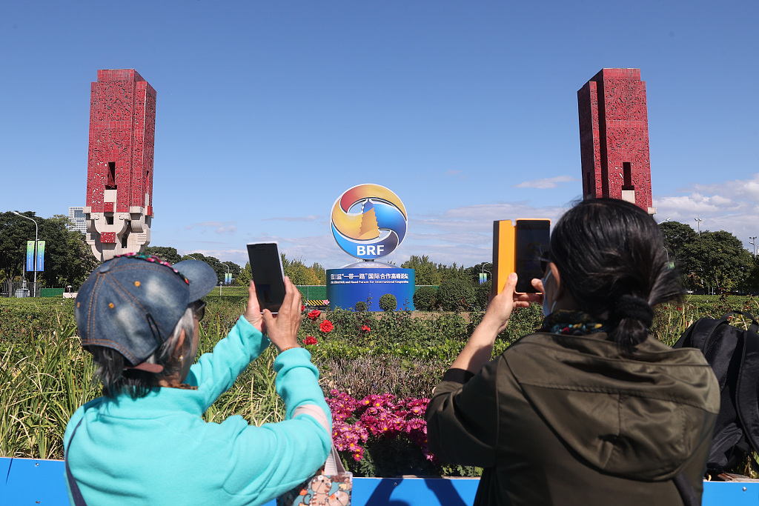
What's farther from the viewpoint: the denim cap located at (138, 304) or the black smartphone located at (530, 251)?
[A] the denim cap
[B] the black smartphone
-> [B]
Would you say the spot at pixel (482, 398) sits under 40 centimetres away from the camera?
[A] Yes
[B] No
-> [B]
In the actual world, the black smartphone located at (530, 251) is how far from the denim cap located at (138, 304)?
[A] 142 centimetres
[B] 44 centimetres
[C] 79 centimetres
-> [C]
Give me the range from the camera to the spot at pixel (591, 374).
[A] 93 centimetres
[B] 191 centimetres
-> [A]
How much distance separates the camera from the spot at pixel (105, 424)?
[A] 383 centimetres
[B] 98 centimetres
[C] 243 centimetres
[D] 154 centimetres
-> [B]
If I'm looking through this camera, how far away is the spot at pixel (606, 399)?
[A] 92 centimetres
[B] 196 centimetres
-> [A]
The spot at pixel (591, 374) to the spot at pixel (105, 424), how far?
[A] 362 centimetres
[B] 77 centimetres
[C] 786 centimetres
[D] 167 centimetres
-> [B]
